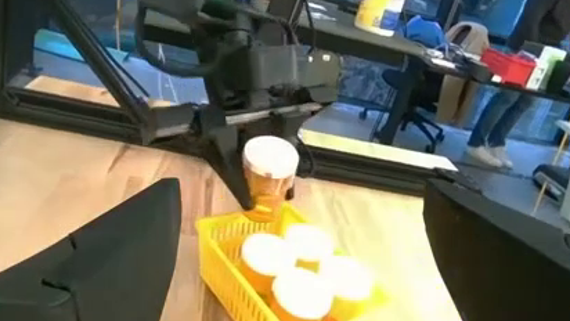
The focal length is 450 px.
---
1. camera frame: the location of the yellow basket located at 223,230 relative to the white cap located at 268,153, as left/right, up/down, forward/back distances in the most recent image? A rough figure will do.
42mm to the left / 73mm down / 27mm forward
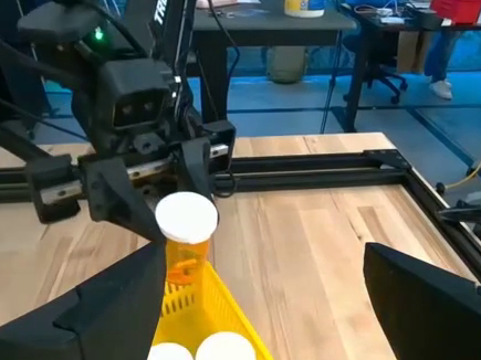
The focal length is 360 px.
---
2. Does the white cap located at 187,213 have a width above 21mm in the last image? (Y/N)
Y
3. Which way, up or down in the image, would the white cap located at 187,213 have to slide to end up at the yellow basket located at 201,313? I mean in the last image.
down
